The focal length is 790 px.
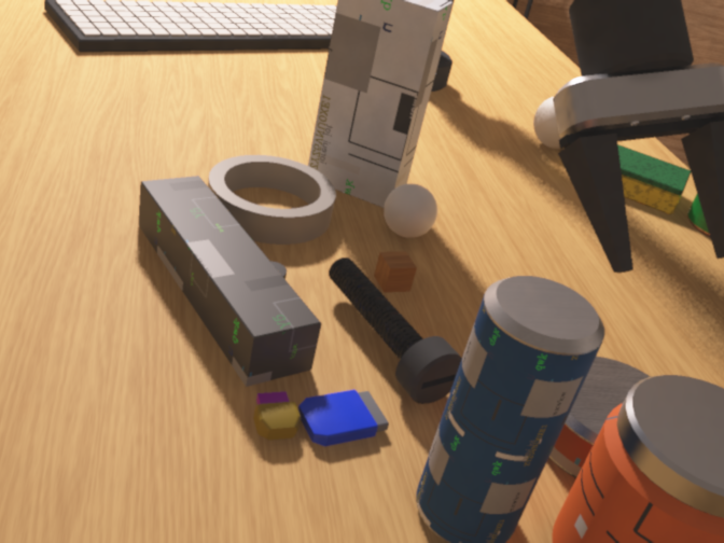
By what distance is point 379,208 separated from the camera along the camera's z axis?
670 millimetres

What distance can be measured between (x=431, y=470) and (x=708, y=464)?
0.408ft

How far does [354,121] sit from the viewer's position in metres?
0.645

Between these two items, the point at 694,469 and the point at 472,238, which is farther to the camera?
the point at 472,238

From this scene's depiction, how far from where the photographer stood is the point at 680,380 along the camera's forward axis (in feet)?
1.230

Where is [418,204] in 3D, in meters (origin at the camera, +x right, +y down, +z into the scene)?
(0.043, -0.052, 0.610)

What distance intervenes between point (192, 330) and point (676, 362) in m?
0.338

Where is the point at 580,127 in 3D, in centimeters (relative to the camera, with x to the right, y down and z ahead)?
(13.3, -8.7, 48.4)

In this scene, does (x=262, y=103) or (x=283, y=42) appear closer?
(x=262, y=103)

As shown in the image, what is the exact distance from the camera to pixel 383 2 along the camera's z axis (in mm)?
593

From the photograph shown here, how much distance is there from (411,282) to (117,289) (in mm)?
201

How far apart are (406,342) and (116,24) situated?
58.1 cm

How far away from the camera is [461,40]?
3.758ft

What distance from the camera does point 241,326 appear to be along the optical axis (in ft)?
1.467

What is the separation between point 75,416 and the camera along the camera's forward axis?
0.412m

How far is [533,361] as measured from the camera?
324 millimetres
